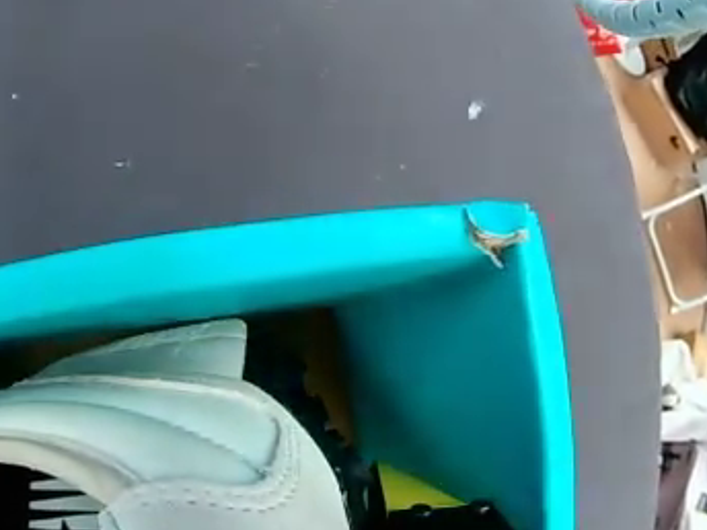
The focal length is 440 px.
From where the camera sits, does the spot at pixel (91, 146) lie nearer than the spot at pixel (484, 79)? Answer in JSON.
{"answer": true}
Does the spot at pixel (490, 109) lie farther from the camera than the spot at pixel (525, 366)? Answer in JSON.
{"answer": true}
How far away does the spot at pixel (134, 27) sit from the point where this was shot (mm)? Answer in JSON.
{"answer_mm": 187}
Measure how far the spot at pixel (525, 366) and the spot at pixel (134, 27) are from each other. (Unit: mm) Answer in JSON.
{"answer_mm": 238}
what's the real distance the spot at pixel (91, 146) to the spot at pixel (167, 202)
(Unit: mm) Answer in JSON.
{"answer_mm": 51}
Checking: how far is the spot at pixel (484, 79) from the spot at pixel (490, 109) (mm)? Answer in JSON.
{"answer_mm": 21}
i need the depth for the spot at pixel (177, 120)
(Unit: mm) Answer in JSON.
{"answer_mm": 189}
